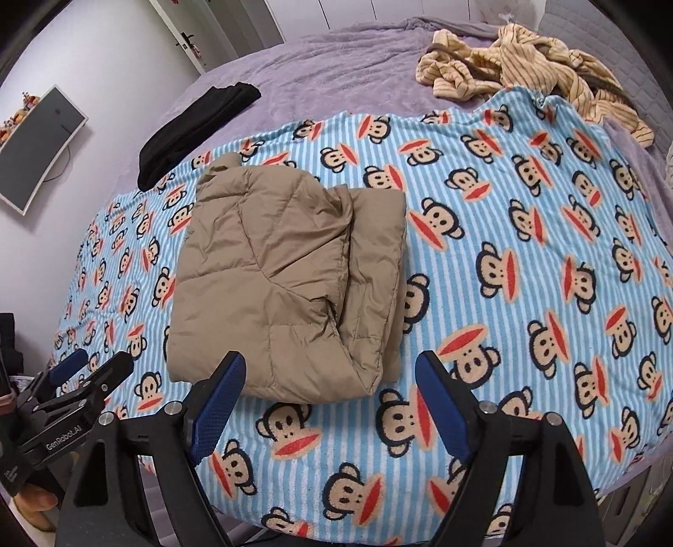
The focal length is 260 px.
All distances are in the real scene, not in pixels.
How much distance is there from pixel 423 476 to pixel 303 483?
133mm

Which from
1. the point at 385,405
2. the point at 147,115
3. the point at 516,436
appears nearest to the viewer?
the point at 516,436

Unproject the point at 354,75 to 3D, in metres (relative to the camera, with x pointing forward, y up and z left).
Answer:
(0.577, 0.625, -0.072)

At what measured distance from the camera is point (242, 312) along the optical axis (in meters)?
0.217

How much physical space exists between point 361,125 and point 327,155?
115mm

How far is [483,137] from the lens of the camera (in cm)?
36.7

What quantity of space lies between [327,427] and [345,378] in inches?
4.54

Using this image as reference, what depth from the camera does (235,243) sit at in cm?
24.7

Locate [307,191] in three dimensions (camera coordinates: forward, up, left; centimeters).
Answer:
(24.5, 9.4, 2.3)

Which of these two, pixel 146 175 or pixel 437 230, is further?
pixel 146 175

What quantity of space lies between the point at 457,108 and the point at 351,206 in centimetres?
43.2

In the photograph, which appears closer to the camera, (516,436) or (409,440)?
(516,436)

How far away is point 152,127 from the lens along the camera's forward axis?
0.817 m

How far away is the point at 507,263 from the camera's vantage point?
0.885 ft

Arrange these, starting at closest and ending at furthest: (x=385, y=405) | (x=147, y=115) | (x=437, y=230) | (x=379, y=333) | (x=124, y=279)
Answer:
(x=379, y=333)
(x=385, y=405)
(x=437, y=230)
(x=124, y=279)
(x=147, y=115)

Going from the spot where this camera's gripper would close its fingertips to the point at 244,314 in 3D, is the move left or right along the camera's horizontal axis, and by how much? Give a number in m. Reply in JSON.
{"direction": "left", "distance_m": 0.076}

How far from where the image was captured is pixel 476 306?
0.853 feet

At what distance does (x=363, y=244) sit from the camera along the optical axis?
24.0 centimetres

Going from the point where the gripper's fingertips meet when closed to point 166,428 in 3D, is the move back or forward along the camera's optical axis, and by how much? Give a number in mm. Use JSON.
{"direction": "back", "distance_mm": 66}

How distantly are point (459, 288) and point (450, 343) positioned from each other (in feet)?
0.215

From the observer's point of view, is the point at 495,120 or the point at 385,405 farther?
the point at 495,120

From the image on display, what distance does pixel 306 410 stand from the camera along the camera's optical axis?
26.4 cm

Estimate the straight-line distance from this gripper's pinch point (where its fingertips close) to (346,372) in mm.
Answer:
60

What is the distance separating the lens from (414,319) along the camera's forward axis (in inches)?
10.84

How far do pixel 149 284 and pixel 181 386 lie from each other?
22.5 cm

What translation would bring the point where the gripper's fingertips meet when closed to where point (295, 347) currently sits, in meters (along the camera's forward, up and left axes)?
(0.069, -0.013, 0.028)

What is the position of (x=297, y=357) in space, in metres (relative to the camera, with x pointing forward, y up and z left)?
(0.196, -0.056, 0.026)
